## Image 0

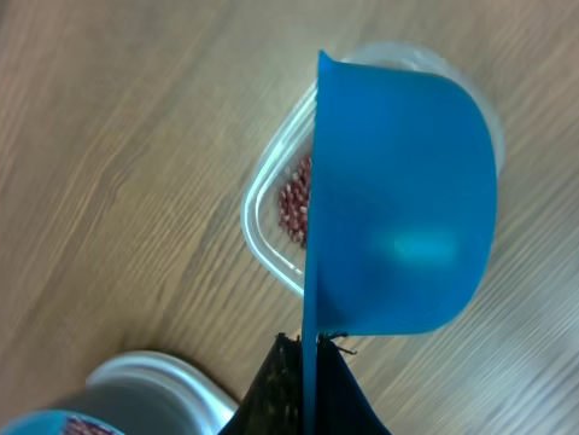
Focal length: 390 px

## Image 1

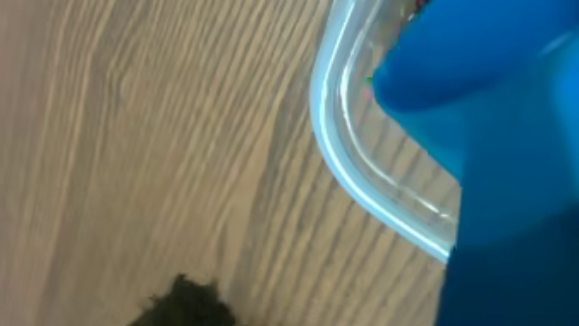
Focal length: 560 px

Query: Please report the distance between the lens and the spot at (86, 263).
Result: 0.36 m
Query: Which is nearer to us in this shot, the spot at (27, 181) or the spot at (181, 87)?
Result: The spot at (181, 87)
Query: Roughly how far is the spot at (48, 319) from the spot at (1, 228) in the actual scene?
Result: 0.07 m
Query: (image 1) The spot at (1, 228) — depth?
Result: 0.39 m
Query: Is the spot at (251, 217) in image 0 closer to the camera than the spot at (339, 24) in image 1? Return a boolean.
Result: False
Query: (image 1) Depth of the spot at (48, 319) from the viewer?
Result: 0.40 m
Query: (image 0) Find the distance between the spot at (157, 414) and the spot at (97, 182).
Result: 0.20 m
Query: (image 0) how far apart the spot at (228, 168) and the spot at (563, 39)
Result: 0.27 m
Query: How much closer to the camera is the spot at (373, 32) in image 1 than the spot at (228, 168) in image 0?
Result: 0.17 m
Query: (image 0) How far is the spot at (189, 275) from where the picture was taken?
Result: 0.35 m
